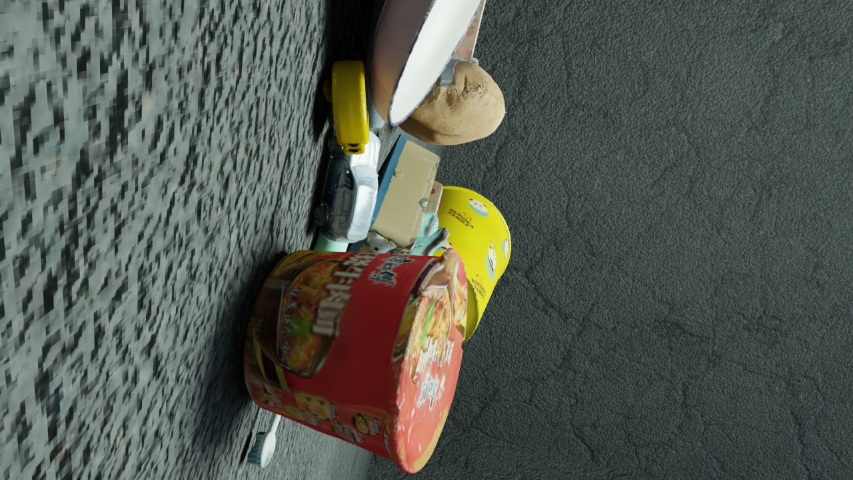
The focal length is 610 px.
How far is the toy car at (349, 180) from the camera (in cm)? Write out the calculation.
Opposite edges: (370, 131), (351, 243)
Physical span ≈ 8.6 cm
Span in the image = √((370 − 351)² + (243 − 131)²) = 114 px
Distance = focal length × physical span / span in the image = 610 × 8.6 / 114 = 46.0 cm
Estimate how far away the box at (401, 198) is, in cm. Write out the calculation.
Opposite edges: (416, 142), (389, 242)
Physical span ≈ 11.4 cm
Span in the image = √((416 − 389)² + (242 − 142)²) = 104 px
Distance = focal length × physical span / span in the image = 610 × 11.4 / 104 = 66.9 cm
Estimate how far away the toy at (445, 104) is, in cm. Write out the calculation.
Opposite edges: (481, 67), (420, 140)
Physical span ≈ 12.0 cm
Span in the image = √((481 − 420)² + (140 − 67)²) = 95 px
Distance = focal length × physical span / span in the image = 610 × 12.0 / 95 = 77.1 cm
